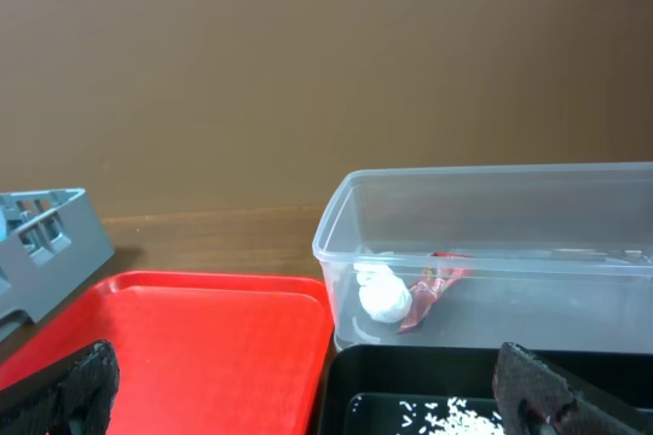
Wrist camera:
Prompt: How far across, left or right, is the black tray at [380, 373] from the jaws? Reply in plain English.
Response: The sideways correction needed to align the end effector with the black tray is 0.055m right.

Prompt: How far across, left or right, is the white tissue from the jaws? Reply in plain English.
Response: The sideways correction needed to align the end effector with the white tissue is 0.058m right.

Prompt: How far across, left or right, is the red wrapper from the jaws? Reply in plain English.
Response: The sideways correction needed to align the end effector with the red wrapper is 0.086m right.

Prompt: Where is the black tray vertically relative to where my hand is pointing, in the wrist camera image? Reply in plain English.
Response: To line the gripper up with the black tray in its own frame, it must move 0.160m down.

